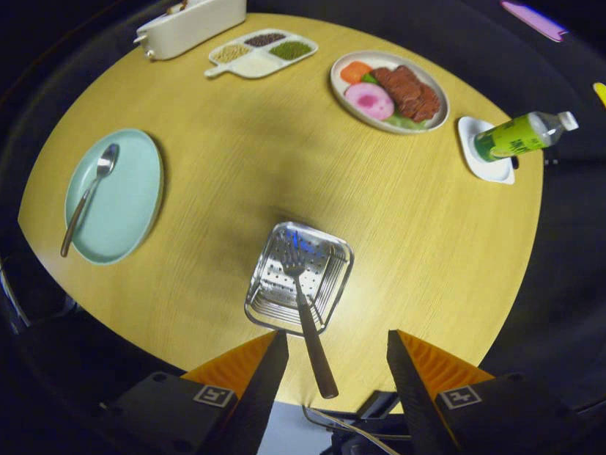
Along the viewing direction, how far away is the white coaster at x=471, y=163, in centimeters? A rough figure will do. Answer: 31 centimeters.
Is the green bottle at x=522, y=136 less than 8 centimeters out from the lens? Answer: No.
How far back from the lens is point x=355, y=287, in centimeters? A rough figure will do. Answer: 28 centimeters.
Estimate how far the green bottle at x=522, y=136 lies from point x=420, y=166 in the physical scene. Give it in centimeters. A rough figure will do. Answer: 17 centimeters.
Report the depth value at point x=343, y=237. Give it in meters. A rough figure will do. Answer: 0.29 meters.
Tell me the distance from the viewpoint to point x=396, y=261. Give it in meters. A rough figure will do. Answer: 0.29 meters.
